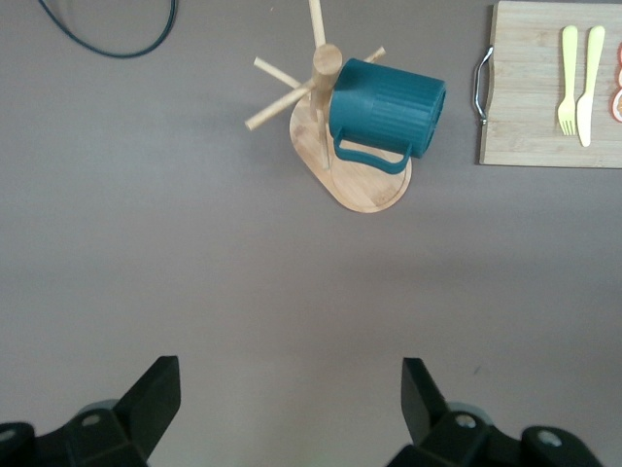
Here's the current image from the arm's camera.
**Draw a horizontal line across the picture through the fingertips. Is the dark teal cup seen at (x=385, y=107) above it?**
yes

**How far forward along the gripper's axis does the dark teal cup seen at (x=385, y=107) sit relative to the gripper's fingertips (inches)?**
7.5

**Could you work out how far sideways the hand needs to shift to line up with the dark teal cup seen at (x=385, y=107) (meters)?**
right: 0.074

